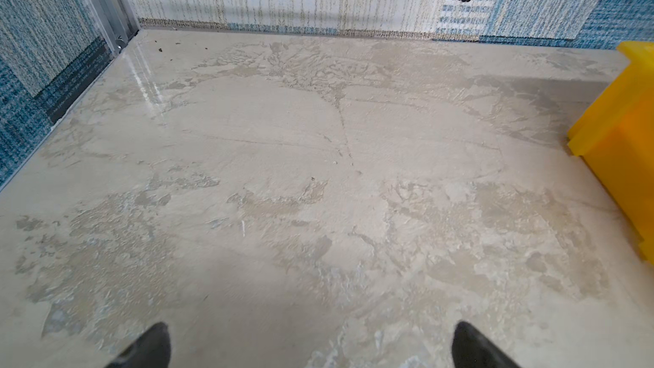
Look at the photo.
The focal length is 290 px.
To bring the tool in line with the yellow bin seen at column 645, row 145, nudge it right.
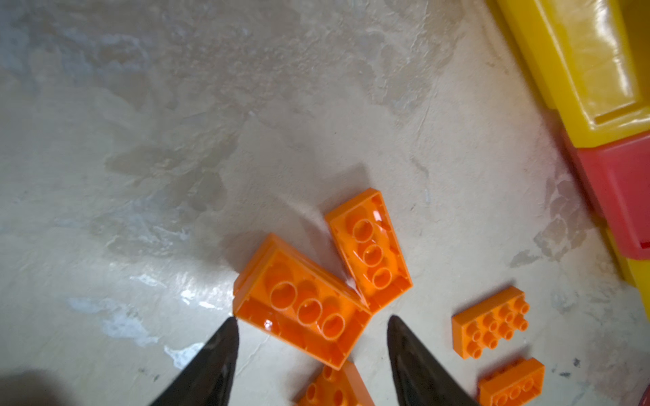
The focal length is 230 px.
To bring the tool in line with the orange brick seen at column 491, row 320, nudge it right.
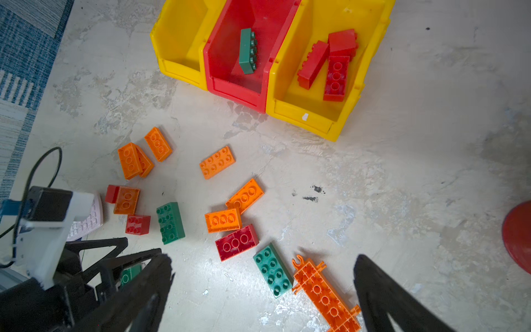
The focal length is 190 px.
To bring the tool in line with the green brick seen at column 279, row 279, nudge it right.
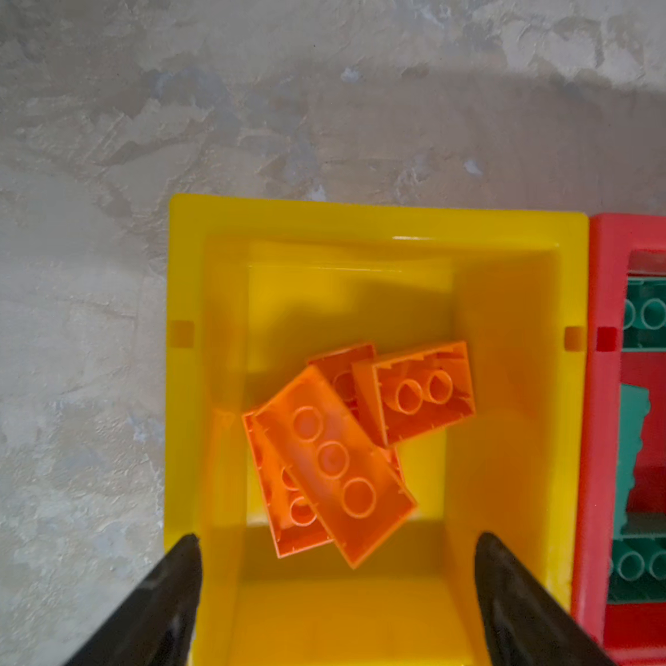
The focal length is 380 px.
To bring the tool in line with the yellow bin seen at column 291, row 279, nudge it left.
